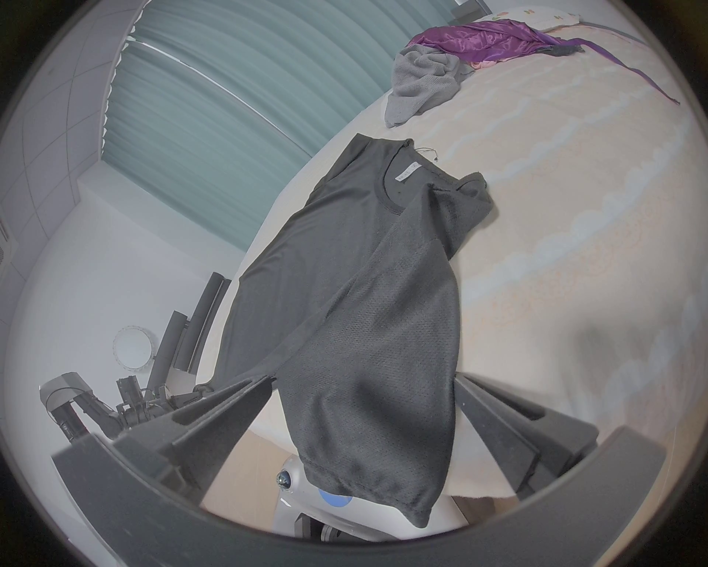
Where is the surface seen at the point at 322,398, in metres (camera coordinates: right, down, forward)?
(-0.022, 0.083, 0.125)

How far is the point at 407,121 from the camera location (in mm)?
293

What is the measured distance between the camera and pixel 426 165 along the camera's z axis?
180 millimetres

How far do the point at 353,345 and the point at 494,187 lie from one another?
156mm

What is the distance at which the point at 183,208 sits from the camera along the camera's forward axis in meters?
1.82

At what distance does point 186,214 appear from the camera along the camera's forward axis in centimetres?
190.0

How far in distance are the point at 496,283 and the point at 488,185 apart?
0.09 m

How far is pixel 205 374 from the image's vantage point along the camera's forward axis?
481 millimetres

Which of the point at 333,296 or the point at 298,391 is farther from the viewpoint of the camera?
the point at 333,296

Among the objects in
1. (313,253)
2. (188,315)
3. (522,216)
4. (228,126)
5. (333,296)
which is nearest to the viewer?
(522,216)

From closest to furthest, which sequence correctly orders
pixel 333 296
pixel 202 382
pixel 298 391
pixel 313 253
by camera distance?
pixel 298 391 → pixel 333 296 → pixel 313 253 → pixel 202 382

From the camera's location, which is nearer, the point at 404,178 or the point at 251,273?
the point at 404,178

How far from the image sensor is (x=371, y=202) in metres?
0.22

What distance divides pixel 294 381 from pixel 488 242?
177 millimetres

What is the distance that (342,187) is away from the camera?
0.32m

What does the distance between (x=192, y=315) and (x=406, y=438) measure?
259.8 centimetres

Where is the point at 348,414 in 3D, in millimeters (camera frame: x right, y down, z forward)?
(-3, 82, 105)

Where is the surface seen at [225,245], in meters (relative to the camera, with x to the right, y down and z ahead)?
(-1.764, -0.525, 2.308)

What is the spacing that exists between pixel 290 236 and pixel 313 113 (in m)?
1.44

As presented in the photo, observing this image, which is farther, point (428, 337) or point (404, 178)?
point (404, 178)

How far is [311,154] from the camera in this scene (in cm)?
142.7

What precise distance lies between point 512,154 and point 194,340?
2522mm

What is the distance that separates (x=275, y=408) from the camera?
17.1 centimetres
